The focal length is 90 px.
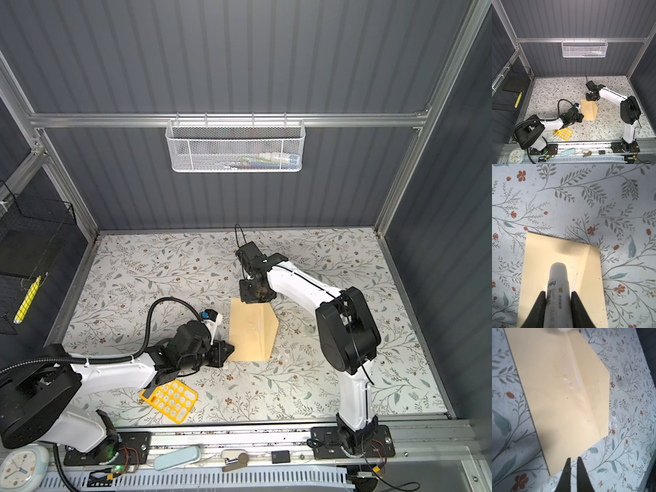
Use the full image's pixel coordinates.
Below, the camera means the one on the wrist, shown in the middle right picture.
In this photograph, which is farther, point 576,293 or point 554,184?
point 554,184

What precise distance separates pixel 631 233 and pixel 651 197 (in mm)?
54

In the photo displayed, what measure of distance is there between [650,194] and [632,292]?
5.73 inches

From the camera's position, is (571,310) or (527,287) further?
(527,287)

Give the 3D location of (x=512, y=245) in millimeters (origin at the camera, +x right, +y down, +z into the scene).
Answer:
(-114, 0, 154)

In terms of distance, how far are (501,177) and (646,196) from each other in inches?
9.06

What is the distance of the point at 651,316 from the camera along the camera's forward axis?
18.4 cm

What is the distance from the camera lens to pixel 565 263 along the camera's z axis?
6.41 inches

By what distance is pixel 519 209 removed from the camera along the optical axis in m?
0.14

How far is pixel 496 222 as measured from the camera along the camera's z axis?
146 mm

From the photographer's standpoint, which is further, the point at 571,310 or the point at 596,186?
the point at 596,186

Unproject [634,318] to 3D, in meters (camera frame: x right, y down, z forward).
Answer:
(0.103, 0.118, 0.183)

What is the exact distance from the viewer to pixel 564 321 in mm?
69

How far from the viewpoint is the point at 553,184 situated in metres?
0.14

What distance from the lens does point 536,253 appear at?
0.518 feet

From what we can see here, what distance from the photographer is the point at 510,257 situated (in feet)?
0.52

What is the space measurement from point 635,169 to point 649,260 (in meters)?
0.13
